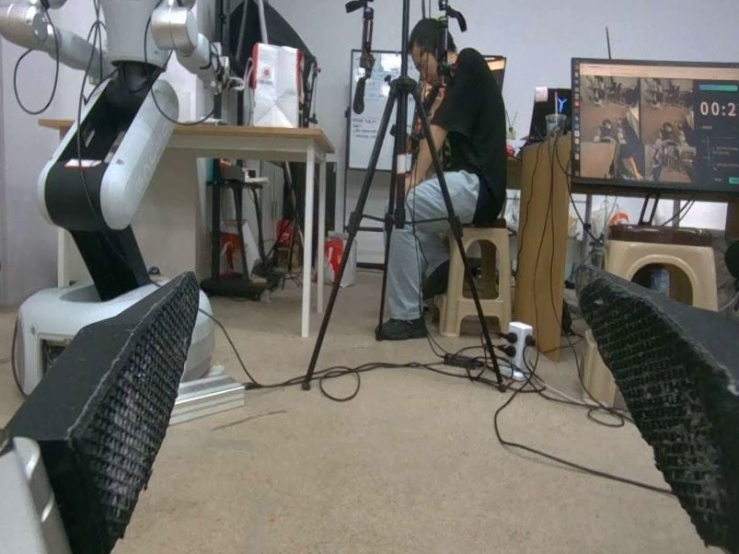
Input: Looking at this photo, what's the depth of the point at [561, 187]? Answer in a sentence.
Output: The depth of the point at [561, 187] is 74.5 in.
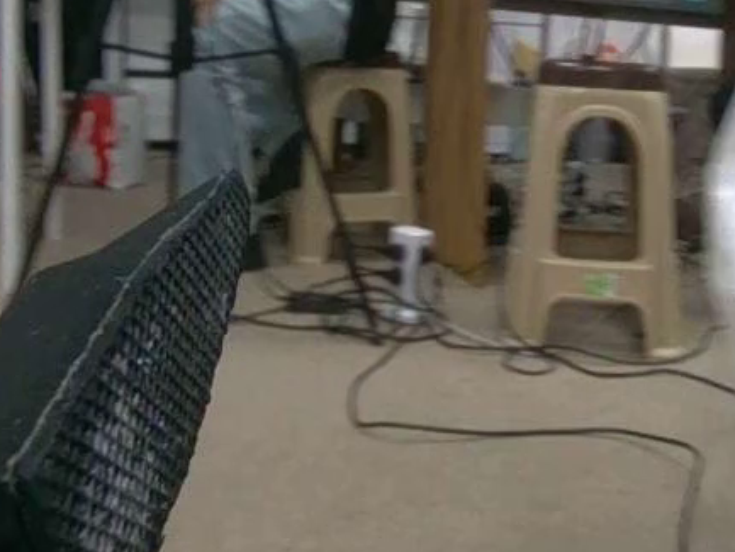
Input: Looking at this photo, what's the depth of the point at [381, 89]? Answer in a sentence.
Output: The depth of the point at [381, 89] is 92.8 in.
